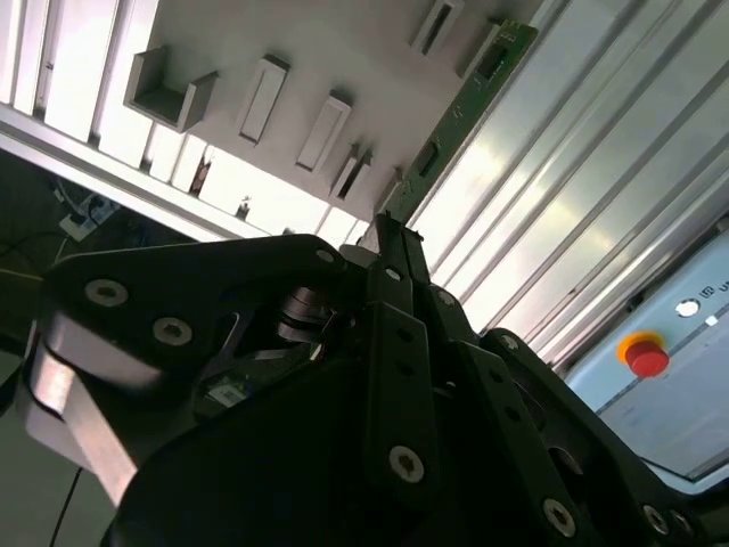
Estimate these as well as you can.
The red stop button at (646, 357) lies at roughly 35 cm from the camera.
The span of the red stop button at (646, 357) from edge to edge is 3 cm.
